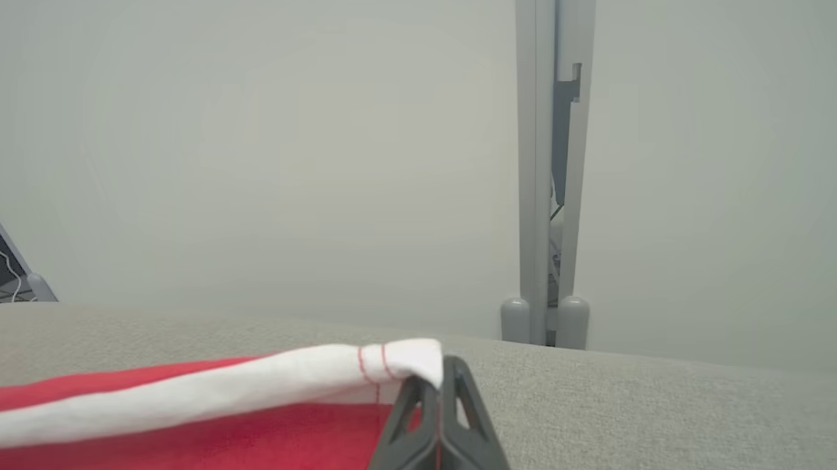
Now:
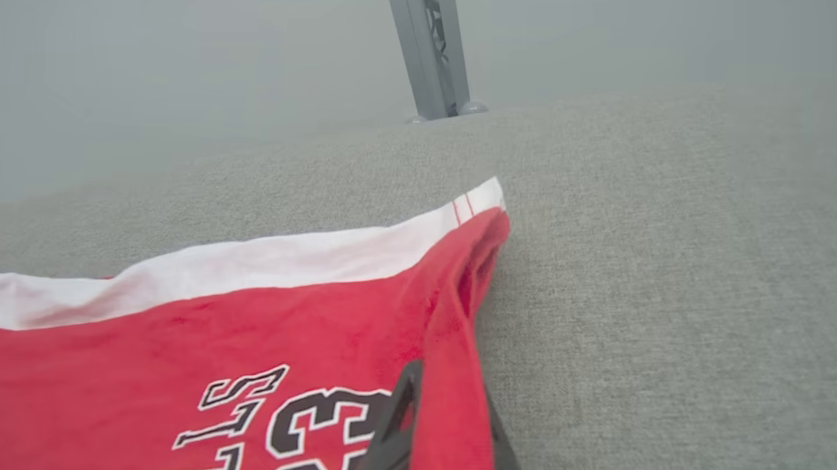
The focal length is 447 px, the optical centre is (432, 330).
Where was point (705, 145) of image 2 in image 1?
out of view
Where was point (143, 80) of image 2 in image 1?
[282, 215]
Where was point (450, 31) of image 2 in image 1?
[568, 234]
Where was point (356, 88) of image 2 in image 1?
[468, 262]
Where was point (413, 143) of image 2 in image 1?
[542, 397]
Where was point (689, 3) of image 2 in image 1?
[812, 256]
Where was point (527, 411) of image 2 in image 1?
out of view
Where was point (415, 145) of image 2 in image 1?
[543, 399]
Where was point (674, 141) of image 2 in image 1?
out of view
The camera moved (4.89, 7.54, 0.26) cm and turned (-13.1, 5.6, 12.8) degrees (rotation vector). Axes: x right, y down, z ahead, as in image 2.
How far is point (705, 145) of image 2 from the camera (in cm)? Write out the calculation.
In image 1: out of view, so can't triangulate
Depth by eye ≈ 20.0 cm
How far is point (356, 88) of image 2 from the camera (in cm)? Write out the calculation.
In image 1: (468, 262)
Lens distortion: small
Corrected for the turn = (468, 262) rotated by (13.1, -5.6, -12.8) degrees = (396, 151)
Parallax in y = 151 - 88 = 63 px
Pixels from centre = 151 - 330 = -179 px
Depth = (focal length * move down - pixels from centre * move ahead) / parallax = (447 * 7.54 - (-179) * 0.26) / 63 = (3370.38 - (-46.54)) / 63 = 3416.92 / 63 = 54.2 cm
